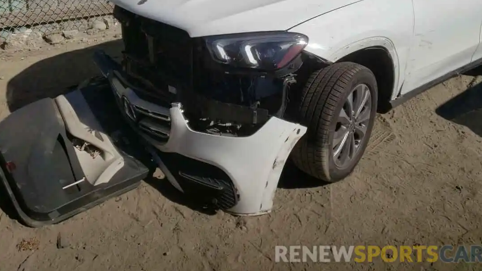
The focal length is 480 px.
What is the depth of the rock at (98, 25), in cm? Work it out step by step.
Edges: (91, 25), (106, 26)
True size ≈ 19.2 cm
Size in the image = √((106 - 91)² + (26 - 25)²) = 15 px
Distance from the camera = focal length × true size / size in the image = 480 × 19.2 / 15 = 614.4 cm
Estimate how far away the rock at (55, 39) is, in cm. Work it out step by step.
Edges: (44, 40), (63, 36)
True size ≈ 22.0 cm
Size in the image = √((63 - 44)² + (40 - 36)²) = 19 px
Distance from the camera = focal length × true size / size in the image = 480 × 22.0 / 19 = 555.8 cm
